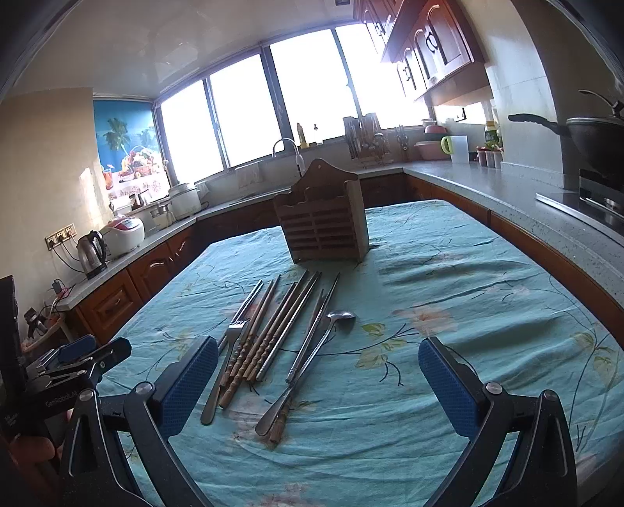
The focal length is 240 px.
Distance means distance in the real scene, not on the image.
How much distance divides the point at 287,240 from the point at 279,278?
0.251 ft

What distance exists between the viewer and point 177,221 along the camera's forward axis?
1.78 m

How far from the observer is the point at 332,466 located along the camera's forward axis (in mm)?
125

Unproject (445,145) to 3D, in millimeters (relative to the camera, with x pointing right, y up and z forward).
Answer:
(696, 664, 1048)

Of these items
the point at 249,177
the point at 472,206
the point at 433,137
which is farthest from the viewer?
the point at 249,177

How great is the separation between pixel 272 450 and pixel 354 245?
1.066ft

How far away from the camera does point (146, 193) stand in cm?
173.6

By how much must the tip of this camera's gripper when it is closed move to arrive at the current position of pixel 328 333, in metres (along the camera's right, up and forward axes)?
(0.012, -0.035, 0.126)

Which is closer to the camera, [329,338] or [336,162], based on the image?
[329,338]

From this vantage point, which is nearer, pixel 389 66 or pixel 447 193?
pixel 447 193

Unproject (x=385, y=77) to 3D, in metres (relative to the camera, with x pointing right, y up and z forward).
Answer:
(0.590, 1.645, 1.539)

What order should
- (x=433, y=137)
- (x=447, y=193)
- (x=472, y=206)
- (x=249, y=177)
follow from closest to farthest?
1. (x=472, y=206)
2. (x=447, y=193)
3. (x=433, y=137)
4. (x=249, y=177)

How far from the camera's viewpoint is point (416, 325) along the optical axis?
237 millimetres

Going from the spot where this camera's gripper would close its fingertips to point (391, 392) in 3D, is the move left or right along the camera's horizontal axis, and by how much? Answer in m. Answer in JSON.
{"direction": "right", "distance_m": 0.060}

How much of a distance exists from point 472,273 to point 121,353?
40.8cm

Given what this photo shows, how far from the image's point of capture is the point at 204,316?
36.2 cm

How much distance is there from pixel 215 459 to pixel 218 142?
2.44 metres

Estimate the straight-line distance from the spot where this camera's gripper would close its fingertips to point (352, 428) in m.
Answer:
0.09

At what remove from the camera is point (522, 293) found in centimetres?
21.4

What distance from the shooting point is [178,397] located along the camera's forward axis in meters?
0.07

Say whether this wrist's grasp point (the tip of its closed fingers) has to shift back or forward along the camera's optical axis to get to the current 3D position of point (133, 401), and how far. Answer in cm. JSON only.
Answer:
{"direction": "back", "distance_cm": 7.9}

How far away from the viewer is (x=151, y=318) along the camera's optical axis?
0.40 m

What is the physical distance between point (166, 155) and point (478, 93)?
281.2cm

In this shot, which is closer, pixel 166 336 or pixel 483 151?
pixel 166 336

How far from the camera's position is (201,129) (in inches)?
75.39

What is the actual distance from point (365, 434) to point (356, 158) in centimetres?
173.4

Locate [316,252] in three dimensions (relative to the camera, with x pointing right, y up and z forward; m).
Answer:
(0.000, 0.027, 0.439)
